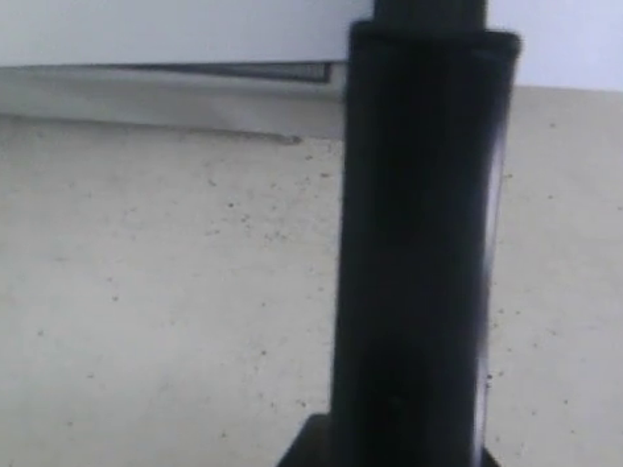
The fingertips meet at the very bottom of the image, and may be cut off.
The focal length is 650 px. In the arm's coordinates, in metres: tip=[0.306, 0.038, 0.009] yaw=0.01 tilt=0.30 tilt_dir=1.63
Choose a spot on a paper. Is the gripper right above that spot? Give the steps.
Paper: at (597, 45)
Spot straight below the gripper: (383, 461)
Error right in the image ≈ 0.036 m
Error up in the image ≈ 0.075 m
Image right, in the arm's axes = (cos(yaw), sin(yaw)) = (cos(0.01), sin(0.01)) = (1.000, 0.010)
Image up, in the arm's axes = (-sin(yaw), cos(yaw)) = (-0.010, 1.000)
Move = error right × image right + error up × image up = 0.036 × (1.000, 0.010) + 0.075 × (-0.010, 1.000) = (0.035, 0.075) m
Goal = tip + move = (0.306, 0.038) + (0.035, 0.075) = (0.341, 0.113) m
Distance to move = √(0.035² + 0.075²) = 0.083 m
Lined up (within 0.02 m)? 0.083 ≥ 0.02, so no
